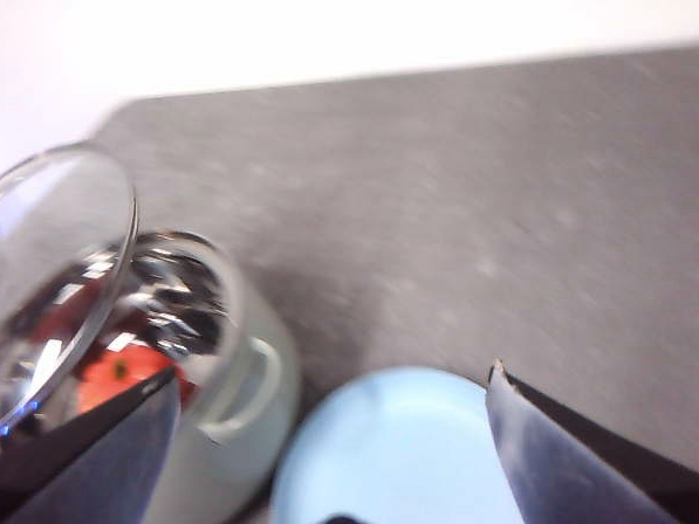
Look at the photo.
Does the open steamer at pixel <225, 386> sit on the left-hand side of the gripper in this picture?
Yes
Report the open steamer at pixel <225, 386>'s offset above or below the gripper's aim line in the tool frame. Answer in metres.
0.124 metres down
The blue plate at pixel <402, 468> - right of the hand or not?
Yes
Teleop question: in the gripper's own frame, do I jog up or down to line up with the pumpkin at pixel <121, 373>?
Down
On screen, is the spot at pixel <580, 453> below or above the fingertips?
Below
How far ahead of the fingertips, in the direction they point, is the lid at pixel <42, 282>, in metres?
0.315 metres
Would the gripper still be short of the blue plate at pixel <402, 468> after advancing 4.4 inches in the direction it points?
Yes
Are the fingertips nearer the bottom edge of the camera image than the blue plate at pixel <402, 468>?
No
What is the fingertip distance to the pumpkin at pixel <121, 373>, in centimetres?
33.2 centimetres
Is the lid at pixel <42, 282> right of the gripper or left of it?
Left
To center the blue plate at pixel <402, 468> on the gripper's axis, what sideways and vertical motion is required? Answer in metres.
0.053 metres right, 0.207 metres down
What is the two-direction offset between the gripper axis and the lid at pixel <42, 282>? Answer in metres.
0.253 metres left, 0.098 metres down
